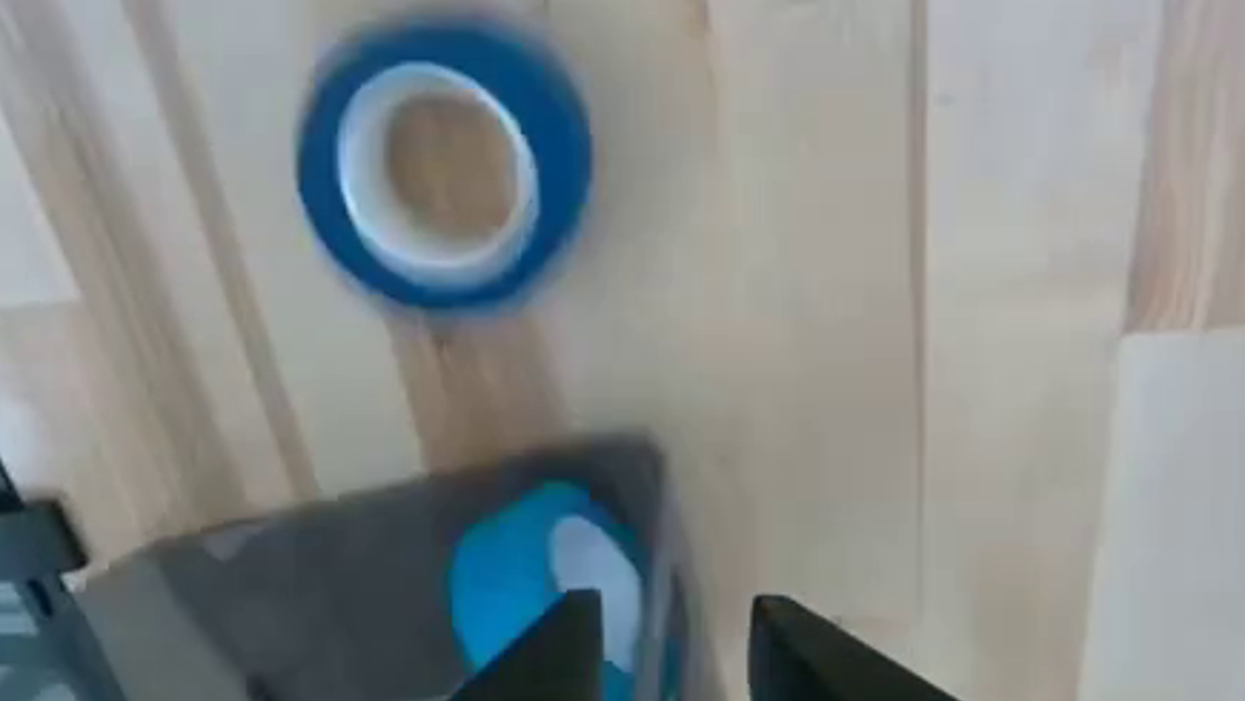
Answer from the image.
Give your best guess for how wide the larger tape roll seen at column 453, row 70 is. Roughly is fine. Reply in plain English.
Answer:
The width across the larger tape roll seen at column 453, row 70 works out to 3 inches.
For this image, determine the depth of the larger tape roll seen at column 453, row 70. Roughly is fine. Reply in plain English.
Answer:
The scene depth at the larger tape roll seen at column 453, row 70 is 8 inches.
